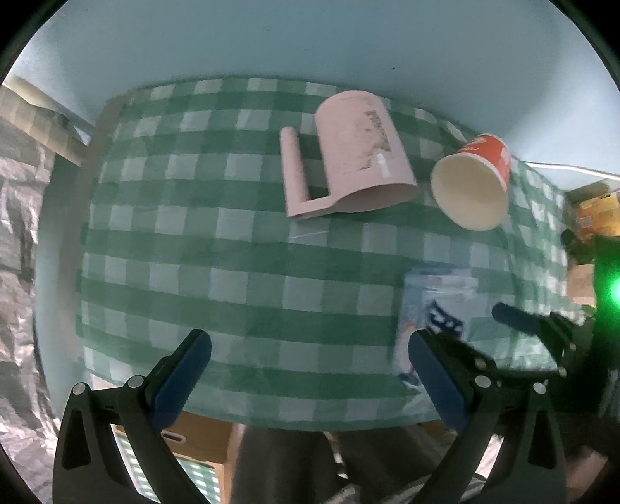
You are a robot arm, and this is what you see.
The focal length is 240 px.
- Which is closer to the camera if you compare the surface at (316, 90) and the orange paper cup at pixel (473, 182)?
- Looking at the surface at (316, 90) and the orange paper cup at pixel (473, 182), what sits nearer the lens is the orange paper cup at pixel (473, 182).
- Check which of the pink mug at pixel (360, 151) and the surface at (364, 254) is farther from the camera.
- Comparing the pink mug at pixel (360, 151) with the surface at (364, 254), the object at greater depth is the surface at (364, 254).
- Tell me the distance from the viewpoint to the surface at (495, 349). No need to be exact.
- Relative to the camera, the surface at (495, 349) sits at a depth of 230 mm.
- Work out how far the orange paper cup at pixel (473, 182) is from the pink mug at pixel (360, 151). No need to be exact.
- The segment joining the orange paper cup at pixel (473, 182) and the pink mug at pixel (360, 151) has a length of 120 mm.
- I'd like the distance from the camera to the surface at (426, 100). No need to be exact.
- Along the camera's viewing axis, the surface at (426, 100) is 224 mm out.
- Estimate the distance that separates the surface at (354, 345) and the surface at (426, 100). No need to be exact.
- The Euclidean distance from the surface at (354, 345) to the surface at (426, 100) measures 303 mm.
